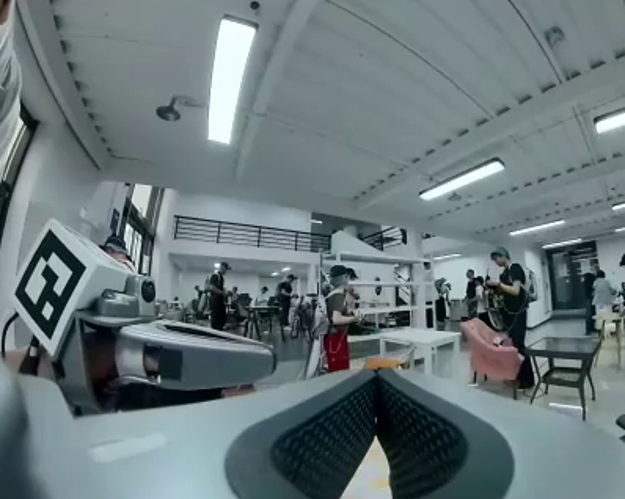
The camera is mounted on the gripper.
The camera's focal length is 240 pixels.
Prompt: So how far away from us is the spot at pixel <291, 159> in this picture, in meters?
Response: approximately 3.114 meters

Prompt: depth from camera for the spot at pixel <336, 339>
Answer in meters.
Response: approximately 2.266 meters

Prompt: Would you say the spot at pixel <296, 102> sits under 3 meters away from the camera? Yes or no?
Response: yes

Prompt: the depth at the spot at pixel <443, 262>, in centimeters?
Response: approximately 488.0 centimeters

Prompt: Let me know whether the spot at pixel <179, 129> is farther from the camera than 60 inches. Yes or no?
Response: yes

